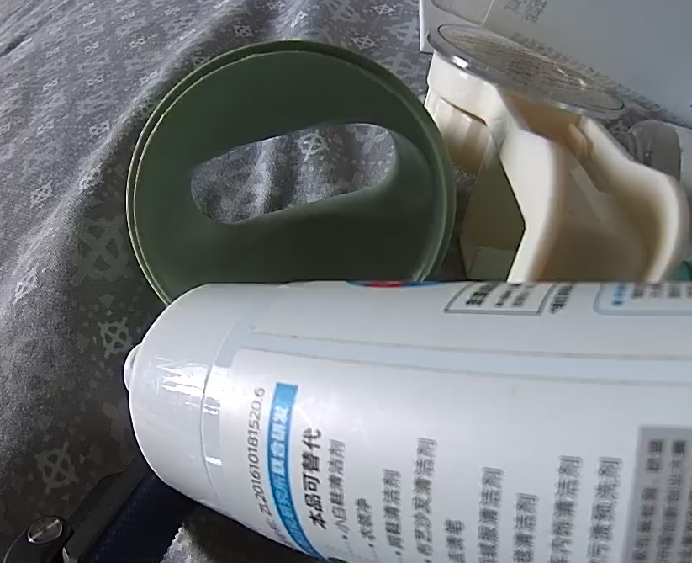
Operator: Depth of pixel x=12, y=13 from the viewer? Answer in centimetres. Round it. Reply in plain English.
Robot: It's about 35 centimeters away.
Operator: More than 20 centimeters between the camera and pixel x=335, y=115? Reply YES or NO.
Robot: NO.
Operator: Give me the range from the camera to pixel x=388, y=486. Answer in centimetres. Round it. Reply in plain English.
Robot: Depth: 6 centimeters.
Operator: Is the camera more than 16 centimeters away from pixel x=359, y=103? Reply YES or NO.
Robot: NO.
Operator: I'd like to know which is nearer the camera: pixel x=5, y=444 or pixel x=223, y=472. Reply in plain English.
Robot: Looks like pixel x=223, y=472.
